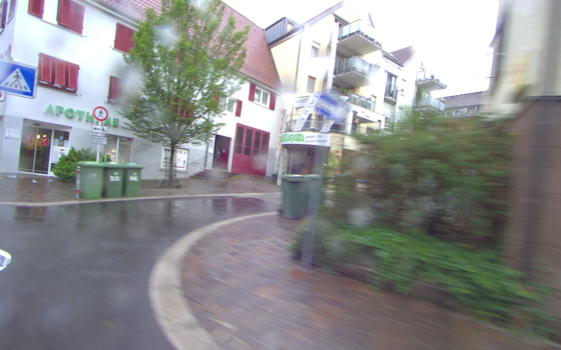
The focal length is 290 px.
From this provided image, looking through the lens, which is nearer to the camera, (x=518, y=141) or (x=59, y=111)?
(x=518, y=141)

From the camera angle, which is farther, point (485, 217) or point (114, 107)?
point (114, 107)

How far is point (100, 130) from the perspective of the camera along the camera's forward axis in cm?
1179

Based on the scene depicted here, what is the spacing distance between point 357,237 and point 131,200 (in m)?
7.75

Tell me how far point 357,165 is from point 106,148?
14.4m

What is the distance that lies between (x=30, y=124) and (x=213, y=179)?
8.79m

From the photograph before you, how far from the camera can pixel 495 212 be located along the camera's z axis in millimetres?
3927

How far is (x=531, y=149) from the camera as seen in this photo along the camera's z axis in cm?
329

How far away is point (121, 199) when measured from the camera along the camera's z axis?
29.3ft

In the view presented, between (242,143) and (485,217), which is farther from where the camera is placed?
(242,143)

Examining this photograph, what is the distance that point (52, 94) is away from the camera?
41.0ft

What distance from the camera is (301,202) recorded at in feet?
23.8

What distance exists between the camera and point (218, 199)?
1041cm

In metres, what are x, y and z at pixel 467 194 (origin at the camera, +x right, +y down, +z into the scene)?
(2.37, 0.15, 3.68)

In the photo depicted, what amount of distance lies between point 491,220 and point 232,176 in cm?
1576

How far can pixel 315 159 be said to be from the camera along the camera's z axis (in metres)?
20.3

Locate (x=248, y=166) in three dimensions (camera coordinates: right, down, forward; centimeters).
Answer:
(-253, -117, 2187)

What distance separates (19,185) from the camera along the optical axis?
10379mm

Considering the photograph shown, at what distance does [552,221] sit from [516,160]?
887mm

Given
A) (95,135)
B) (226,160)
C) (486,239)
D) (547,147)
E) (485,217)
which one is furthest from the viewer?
(226,160)

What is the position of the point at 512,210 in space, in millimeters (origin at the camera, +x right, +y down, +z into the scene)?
(2936, 336, 3660)

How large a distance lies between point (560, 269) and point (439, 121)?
2158mm

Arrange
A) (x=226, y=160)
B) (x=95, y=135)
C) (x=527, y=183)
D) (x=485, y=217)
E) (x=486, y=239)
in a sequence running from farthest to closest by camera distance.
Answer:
(x=226, y=160)
(x=95, y=135)
(x=486, y=239)
(x=485, y=217)
(x=527, y=183)
